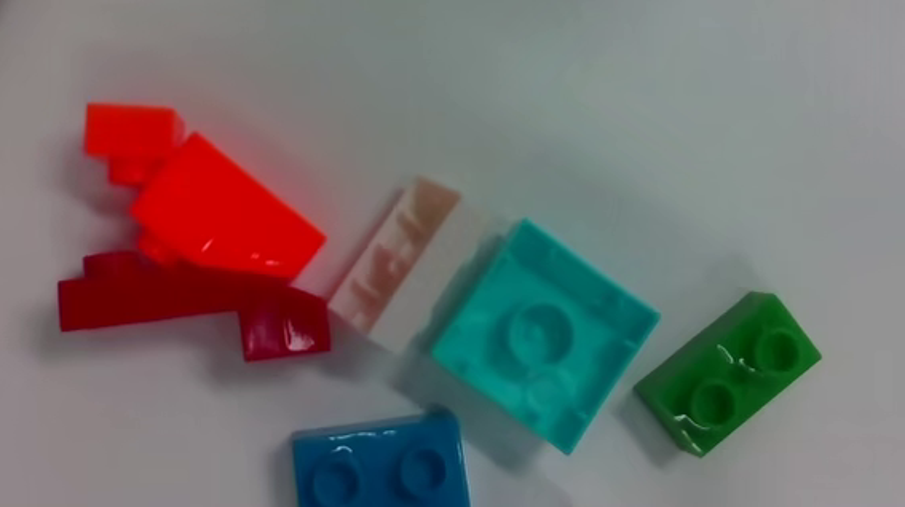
If the wrist camera were rolled a half turn about its viewing axis before the shot, which side of the green block at <728, 372> would the blue block at <382, 485> appear on, left or right?
=> right
If a bug swapped left and right in a detector, which object would it wrongly call the right one, the blue block at <382, 485> or the green block at <728, 372>?
=> the blue block
Which has less clearance from the photo's top edge, the teal block at <546, 334> or the blue block at <382, 485>?
=> the teal block
